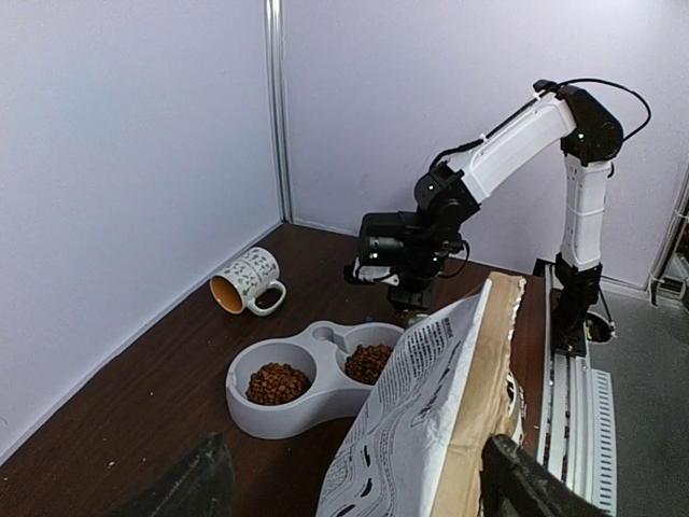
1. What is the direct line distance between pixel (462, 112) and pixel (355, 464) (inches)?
approximately 28.2 in
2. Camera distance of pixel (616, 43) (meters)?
approximately 0.496 m
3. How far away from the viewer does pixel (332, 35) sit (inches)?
approximately 29.4 in
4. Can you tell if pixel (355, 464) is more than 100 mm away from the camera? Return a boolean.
true
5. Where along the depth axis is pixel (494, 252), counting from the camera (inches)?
approximately 33.3 in
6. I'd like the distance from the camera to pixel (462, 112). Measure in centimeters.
approximately 72.0 cm
